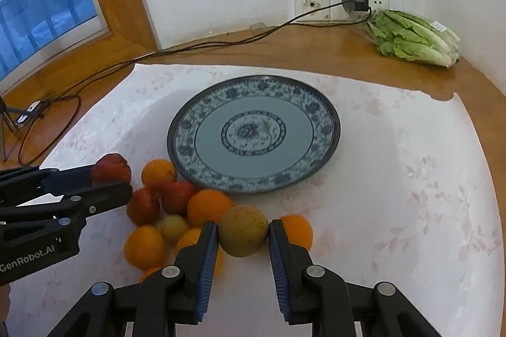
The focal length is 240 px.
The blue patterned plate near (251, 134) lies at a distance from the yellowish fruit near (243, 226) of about 14 cm.
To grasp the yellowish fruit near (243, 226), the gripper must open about 2 cm.
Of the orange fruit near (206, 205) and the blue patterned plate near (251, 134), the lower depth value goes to the orange fruit.
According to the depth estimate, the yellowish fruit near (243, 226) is 11 cm from the camera.
